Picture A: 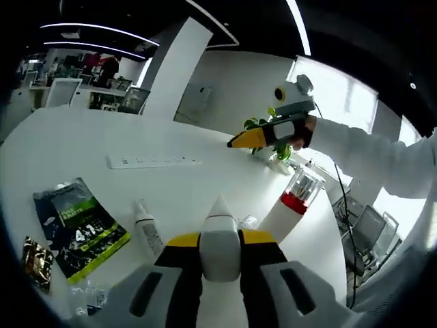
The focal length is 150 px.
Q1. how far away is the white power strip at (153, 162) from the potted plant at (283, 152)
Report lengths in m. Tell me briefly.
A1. 0.829 meters

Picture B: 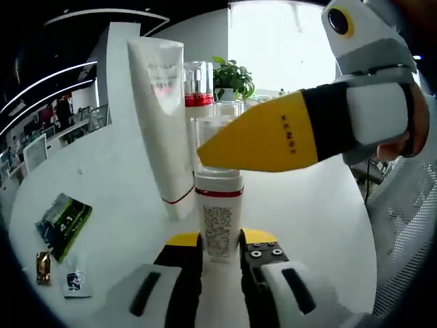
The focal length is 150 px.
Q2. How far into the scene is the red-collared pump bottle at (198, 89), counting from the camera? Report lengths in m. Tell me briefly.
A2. 0.135 meters.

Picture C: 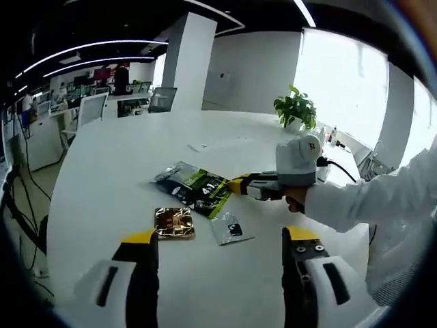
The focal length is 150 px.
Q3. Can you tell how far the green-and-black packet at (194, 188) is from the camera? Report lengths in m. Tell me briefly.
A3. Somewhere near 0.287 meters.

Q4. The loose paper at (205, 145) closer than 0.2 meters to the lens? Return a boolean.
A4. false

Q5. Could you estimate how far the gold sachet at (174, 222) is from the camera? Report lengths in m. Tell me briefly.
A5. About 0.207 meters from the camera.

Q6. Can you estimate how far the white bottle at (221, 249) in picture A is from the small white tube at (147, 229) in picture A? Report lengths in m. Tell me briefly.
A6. About 0.121 meters, straight-line.

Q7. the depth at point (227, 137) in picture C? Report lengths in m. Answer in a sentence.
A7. It's 0.596 meters away.

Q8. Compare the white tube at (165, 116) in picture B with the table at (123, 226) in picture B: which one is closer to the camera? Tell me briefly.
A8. Closer: the white tube

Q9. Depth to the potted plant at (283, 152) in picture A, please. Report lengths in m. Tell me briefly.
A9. Roughly 0.914 meters from the viewpoint.

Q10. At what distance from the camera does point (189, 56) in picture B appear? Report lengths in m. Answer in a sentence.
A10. Point (189, 56) in picture B sits about 2.129 meters away.

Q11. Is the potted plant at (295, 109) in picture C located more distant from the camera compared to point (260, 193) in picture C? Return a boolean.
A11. true

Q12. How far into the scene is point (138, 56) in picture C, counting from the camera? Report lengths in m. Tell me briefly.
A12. Approximately 3.187 meters.

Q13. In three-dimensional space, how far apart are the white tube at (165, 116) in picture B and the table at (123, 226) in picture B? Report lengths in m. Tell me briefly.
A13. Somewhere around 0.144 meters.

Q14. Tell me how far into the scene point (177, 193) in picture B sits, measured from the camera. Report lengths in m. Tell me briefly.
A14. Estimated at 0.139 meters.

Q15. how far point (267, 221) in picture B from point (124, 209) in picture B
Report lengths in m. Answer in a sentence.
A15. I'd say 0.189 meters.

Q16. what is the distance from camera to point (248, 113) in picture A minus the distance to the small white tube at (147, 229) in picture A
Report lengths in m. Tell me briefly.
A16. 2.412 meters farther.

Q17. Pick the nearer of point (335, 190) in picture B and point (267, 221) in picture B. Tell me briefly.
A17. Point (267, 221) in picture B, it seems.

